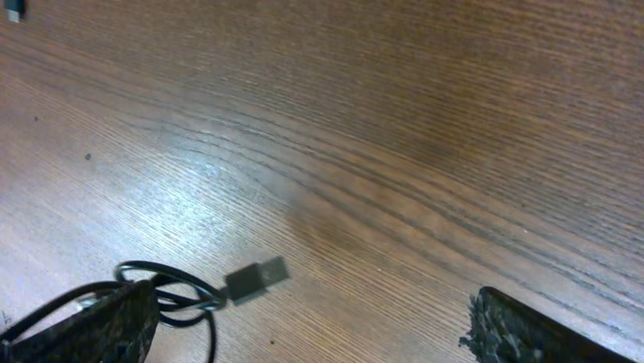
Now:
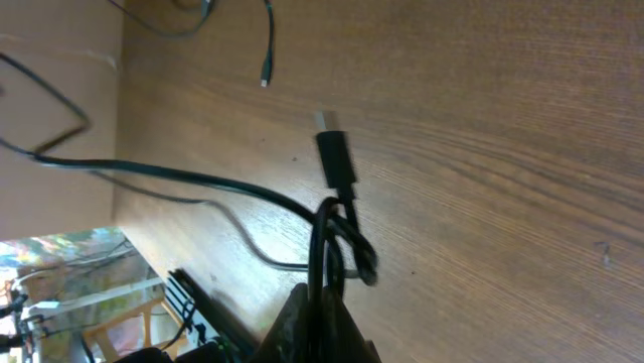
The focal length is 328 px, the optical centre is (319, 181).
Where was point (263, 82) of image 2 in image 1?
[12, 14]
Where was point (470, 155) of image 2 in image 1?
[350, 179]
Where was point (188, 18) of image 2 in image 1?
out of view
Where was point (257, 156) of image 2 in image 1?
[32, 145]
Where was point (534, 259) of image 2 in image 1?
[439, 342]
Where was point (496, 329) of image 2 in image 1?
out of view
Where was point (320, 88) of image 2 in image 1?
[109, 35]
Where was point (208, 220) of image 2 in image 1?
out of view
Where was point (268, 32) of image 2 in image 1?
out of view
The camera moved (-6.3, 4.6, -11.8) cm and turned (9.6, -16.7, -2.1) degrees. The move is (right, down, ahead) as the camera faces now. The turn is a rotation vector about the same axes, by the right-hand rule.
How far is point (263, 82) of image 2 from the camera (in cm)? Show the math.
Same point in image 1: (12, 14)
Lens distortion: small
Corrected for the turn = (12, 14) rotated by (-9.6, 16.7, 2.1) degrees = (172, 94)
Disparity in x = 172 - 263 = -91 px
Pixels from centre = 172 - 319 = -147 px
Depth = (focal length × move right - pixels from centre × move ahead) / disparity = (328 × (-6.3) - (-147) × (-11.8)) / (-91) = (-2066.4 - 1734.6) / (-91) = -3801 / (-91) = 41.8 cm
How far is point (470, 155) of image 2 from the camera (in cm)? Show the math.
Same point in image 1: (350, 179)
Lens distortion: small
Corrected for the turn = (350, 179) rotated by (-9.6, 16.7, 2.1) degrees = (453, 240)
Disparity in y = 240 - 155 = 85 px
Pixels from centre = 240 - 181 = 59 px
Depth = (focal length × move down - pixels from centre × move ahead) / disparity = (328 × 4.6 - 59 × (-11.8)) / 85 = (1508.8 - (-696.2)) / 85 = 2205 / 85 = 25.9 cm
